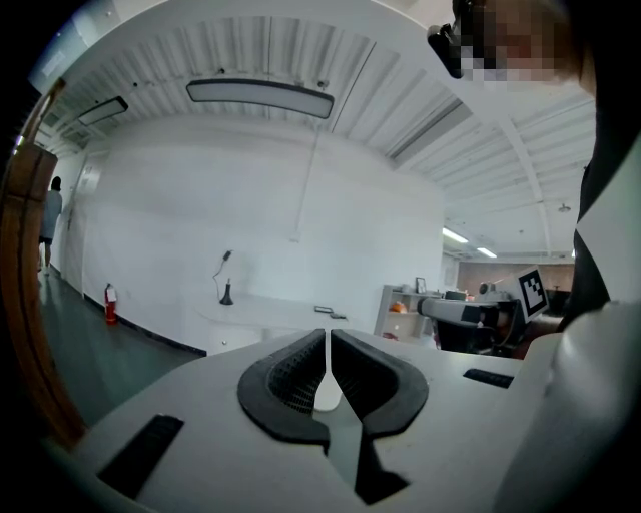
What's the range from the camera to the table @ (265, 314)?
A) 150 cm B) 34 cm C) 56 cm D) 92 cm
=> D
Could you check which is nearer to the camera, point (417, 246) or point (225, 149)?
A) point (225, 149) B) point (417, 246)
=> A
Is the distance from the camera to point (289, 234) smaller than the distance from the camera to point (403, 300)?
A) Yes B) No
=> A
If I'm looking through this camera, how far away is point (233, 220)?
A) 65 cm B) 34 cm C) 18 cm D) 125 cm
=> D
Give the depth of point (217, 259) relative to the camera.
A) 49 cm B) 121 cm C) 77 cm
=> B
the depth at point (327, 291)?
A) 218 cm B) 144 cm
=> B
